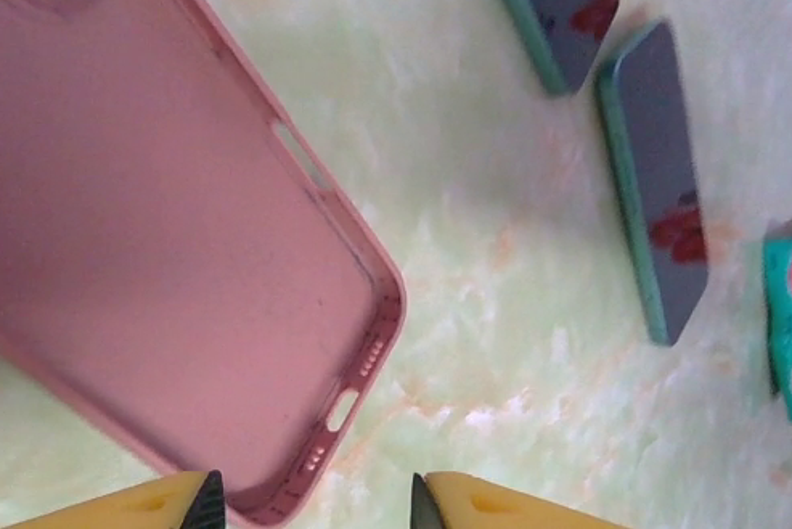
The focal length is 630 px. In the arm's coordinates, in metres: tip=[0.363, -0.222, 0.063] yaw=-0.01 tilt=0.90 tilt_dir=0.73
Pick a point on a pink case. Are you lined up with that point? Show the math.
Pink case: pixel (63, 164)
Spot straight below the gripper: (161, 414)
Offset right in the image ~ -0.022 m
Offset up in the image ~ 0.049 m
Image right, in the arm's axes = (cos(yaw), sin(yaw)) = (cos(-0.01), sin(-0.01)) = (1.000, -0.010)
Image up, in the arm's axes = (-sin(yaw), cos(yaw)) = (0.010, 1.000)
Move = offset right * image right + offset up * image up = -0.022 * (1.000, -0.010) + 0.049 * (0.010, 1.000) = (-0.022, 0.049) m
Target = tip + move = (0.363, -0.222) + (-0.022, 0.049) = (0.341, -0.173) m
Length of the move = sqrt((-0.022)**2 + 0.049**2) = 0.054 m
Lined up (within 0.02 m)? 0.054 >= 0.02, so no
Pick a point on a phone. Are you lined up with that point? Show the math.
Phone: pixel (641, 100)
Spot straight below the gripper: (161, 414)
Offset right in the image ~ 0.219 m
Offset up in the image ~ 0.110 m
Image right, in the arm's axes = (cos(yaw), sin(yaw)) = (cos(-0.01), sin(-0.01)) = (1.000, -0.010)
Image up, in the arm's axes = (-sin(yaw), cos(yaw)) = (0.010, 1.000)
Move = offset right * image right + offset up * image up = 0.219 * (1.000, -0.010) + 0.110 * (0.010, 1.000) = (0.220, 0.108) m
Target = tip + move = (0.363, -0.222) + (0.220, 0.108) = (0.583, -0.114) m
Length of the move = sqrt(0.220**2 + 0.108**2) = 0.245 m
Lined up (within 0.02 m)? 0.245 >= 0.02, so no
